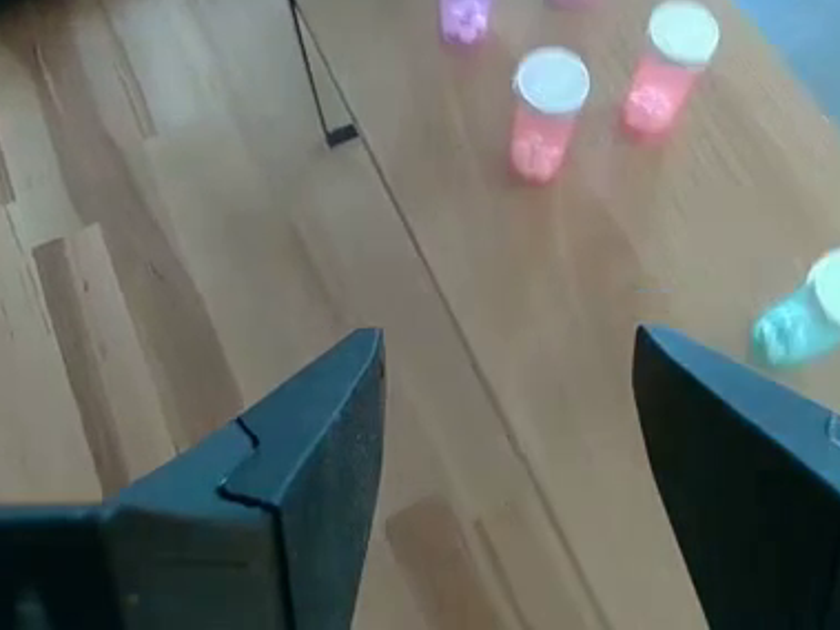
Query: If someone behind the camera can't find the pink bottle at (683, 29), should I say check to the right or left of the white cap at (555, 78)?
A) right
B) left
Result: A)
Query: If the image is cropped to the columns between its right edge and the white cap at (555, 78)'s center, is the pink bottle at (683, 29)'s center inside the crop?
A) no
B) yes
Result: B)
